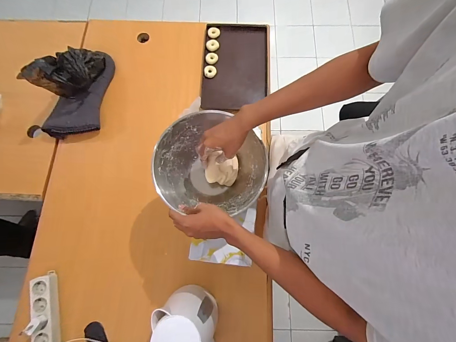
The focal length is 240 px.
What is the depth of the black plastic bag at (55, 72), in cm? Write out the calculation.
Endpoints: (25, 65), (97, 78)
True span ≈ 23.1 cm
Span in the image = √((97 - 25)² + (78 - 65)²) = 73 px
Distance = focal length × true span / span in the image = 240 × 23.1 / 73 = 75.9 cm
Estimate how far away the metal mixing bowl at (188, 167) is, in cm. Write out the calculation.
Endpoints: (151, 162), (268, 162)
True span ≈ 29.6 cm
Span in the image = 268 - 151 = 117 px
Distance = focal length × true span / span in the image = 240 × 29.6 / 117 = 60.7 cm
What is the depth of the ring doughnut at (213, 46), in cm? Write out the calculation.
Endpoints: (205, 45), (219, 45)
True span ≈ 5.4 cm
Span in the image = 219 - 205 = 14 px
Distance = focal length × true span / span in the image = 240 × 5.4 / 14 = 92.6 cm
